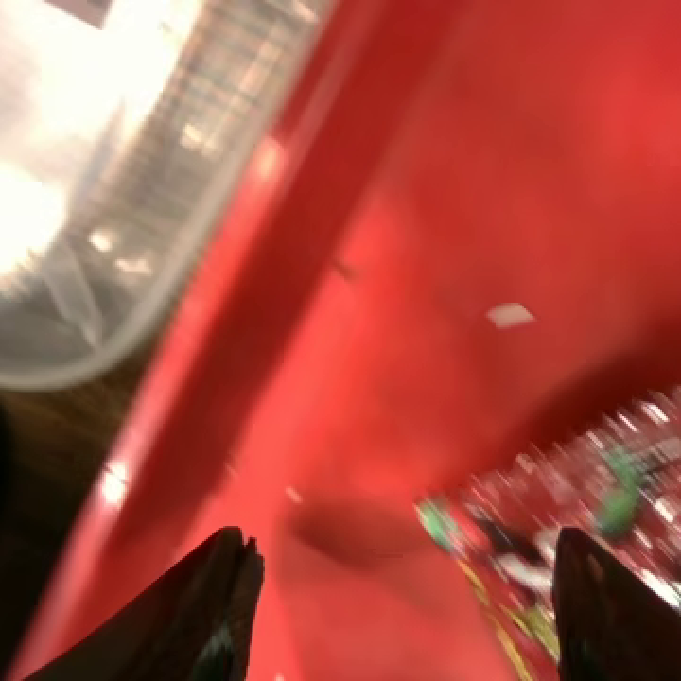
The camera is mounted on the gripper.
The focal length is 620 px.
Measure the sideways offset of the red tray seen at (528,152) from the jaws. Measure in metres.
The lateral offset of the red tray seen at (528,152) from the gripper fingertips is 0.020 metres to the right.

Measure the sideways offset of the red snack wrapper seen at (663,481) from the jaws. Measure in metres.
The lateral offset of the red snack wrapper seen at (663,481) from the gripper fingertips is 0.044 metres to the right.

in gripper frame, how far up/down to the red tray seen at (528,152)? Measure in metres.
In the gripper frame, the vertical correction needed to align with the red tray seen at (528,152) is 0.056 metres up.

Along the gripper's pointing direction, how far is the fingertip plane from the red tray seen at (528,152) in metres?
In the gripper's forward direction, the gap from the tips to the red tray seen at (528,152) measures 0.030 metres.

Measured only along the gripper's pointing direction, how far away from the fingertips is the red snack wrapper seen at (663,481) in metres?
Counting only the direction the gripper points, the red snack wrapper seen at (663,481) is ahead of the jaw tips by 0.011 metres.

